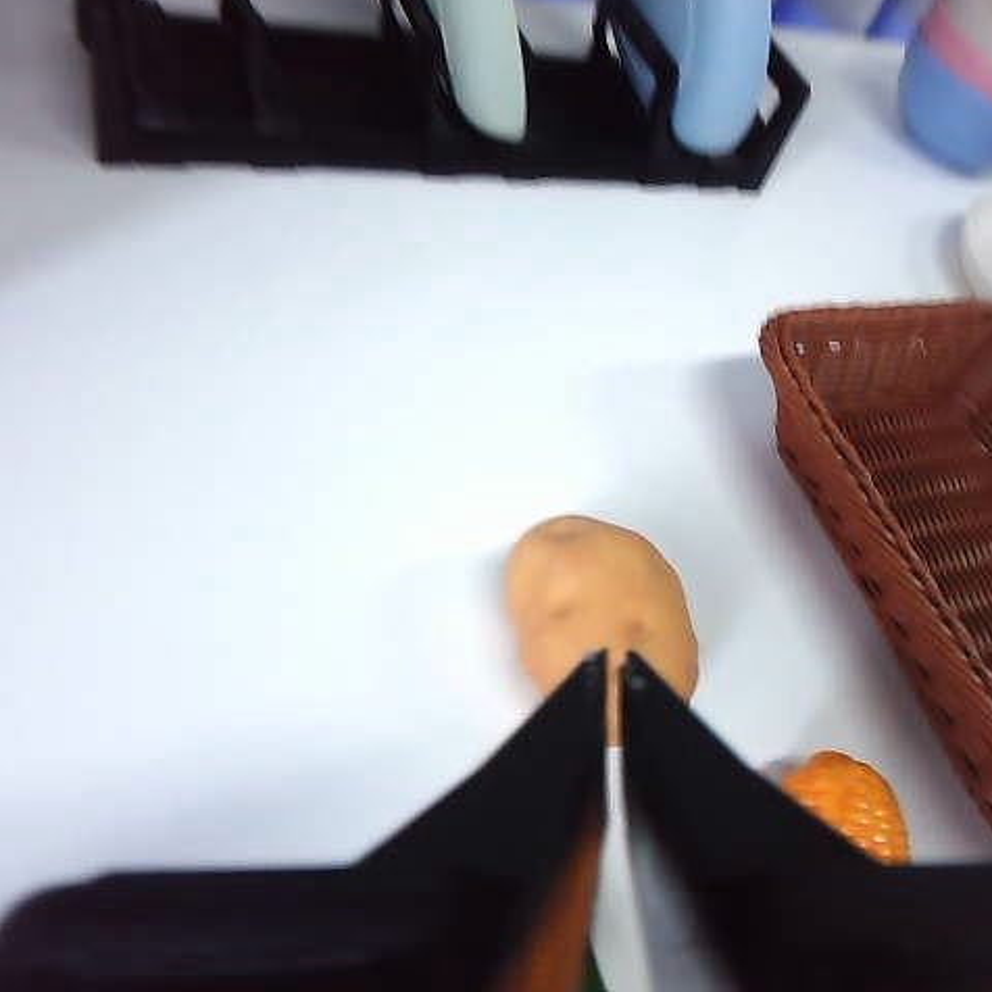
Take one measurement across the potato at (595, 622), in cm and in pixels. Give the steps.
Real span ~ 6.4 cm
Edge pixels: (528, 668), (673, 570)
Span in the image = sqrt((673 - 528)**2 + (668 - 570)**2) = 175 px
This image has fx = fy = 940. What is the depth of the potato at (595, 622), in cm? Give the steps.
Depth = focal length * real span / span in the image = 940 * 6.4 / 175 = 34.4 cm
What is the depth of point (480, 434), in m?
0.45
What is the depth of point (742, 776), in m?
0.09
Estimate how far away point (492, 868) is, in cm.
7.6
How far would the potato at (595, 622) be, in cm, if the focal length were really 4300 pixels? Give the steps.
Depth = focal length * real span / span in the image = 4300 * 6.4 / 175 = 157.3 cm
